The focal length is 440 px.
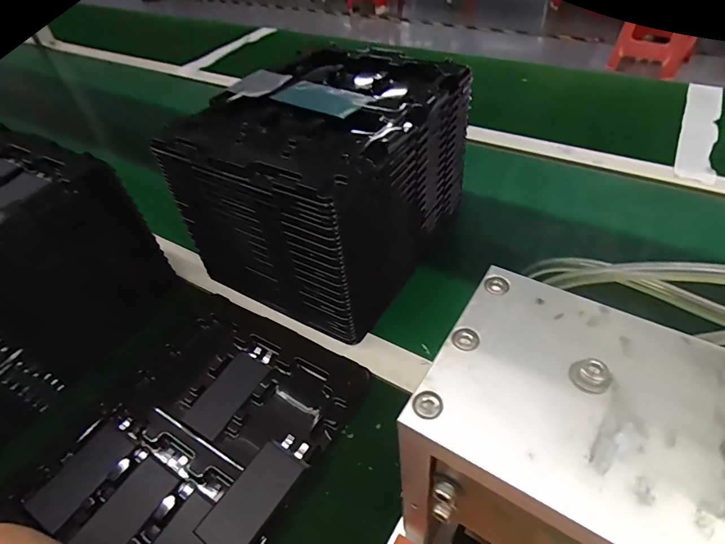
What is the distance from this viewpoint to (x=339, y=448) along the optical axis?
37.8cm

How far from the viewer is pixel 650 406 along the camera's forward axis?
136 mm

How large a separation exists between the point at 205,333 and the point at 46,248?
0.612 feet

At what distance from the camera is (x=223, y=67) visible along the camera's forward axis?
1.054 m

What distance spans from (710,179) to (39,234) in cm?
79.6

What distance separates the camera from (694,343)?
0.150 metres

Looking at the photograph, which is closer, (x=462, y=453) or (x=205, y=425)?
(x=462, y=453)

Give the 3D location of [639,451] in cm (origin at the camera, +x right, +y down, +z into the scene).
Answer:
(8.1, 5.3, 12.7)

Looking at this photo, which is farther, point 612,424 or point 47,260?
point 47,260

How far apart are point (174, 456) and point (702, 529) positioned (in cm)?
38.2

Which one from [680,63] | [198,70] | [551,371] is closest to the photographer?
[551,371]

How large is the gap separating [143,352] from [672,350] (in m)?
0.442

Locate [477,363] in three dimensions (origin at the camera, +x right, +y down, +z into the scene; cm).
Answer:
(4.0, 3.2, 15.2)

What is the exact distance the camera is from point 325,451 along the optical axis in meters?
0.374

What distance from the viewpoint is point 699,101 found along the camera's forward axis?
718 millimetres

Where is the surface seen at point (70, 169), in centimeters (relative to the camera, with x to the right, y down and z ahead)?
(-28.6, -10.1, 42.6)

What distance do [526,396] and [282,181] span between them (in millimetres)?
258

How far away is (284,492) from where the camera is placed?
34.3cm

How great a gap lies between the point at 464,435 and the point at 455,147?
1.388ft

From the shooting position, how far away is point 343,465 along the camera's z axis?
0.369m

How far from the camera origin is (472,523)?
17.4 centimetres

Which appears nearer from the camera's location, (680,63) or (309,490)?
(309,490)

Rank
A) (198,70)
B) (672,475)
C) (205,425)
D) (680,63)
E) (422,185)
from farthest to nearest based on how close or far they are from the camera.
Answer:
(680,63) > (198,70) > (422,185) > (205,425) > (672,475)
